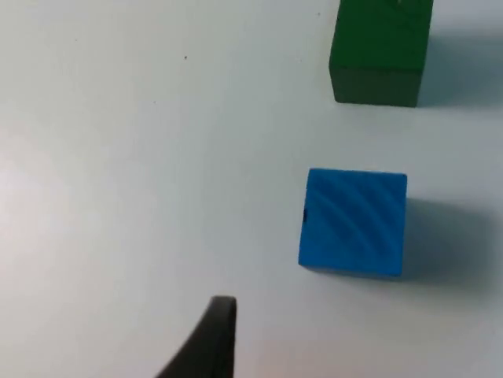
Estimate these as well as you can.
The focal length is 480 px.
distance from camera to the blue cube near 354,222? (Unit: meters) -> 0.235 meters
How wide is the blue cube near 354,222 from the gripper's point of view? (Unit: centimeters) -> 4.9 centimeters
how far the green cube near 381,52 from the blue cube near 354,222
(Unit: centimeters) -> 9.3 centimeters
